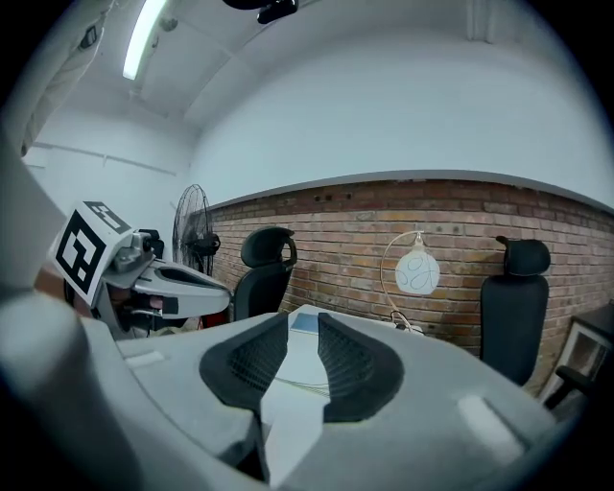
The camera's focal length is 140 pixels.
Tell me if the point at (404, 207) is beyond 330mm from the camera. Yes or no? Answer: yes
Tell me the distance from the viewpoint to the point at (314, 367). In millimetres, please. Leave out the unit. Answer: 335
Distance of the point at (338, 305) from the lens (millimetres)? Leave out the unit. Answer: 758
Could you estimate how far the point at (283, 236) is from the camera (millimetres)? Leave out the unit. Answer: 611
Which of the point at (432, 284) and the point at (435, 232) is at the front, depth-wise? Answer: point at (432, 284)
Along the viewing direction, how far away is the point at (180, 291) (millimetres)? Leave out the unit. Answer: 109
